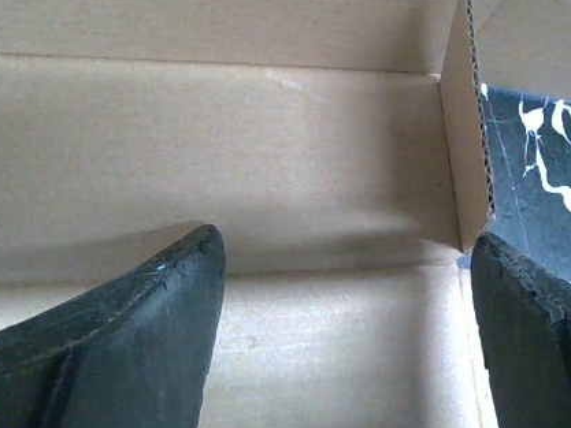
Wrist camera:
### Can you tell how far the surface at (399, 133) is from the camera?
16.9cm

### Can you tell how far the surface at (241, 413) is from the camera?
14.3cm

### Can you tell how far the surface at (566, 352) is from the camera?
8.1cm

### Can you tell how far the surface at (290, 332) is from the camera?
15.0cm

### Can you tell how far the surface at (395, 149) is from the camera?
16.7cm

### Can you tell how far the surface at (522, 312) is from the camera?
10.1cm

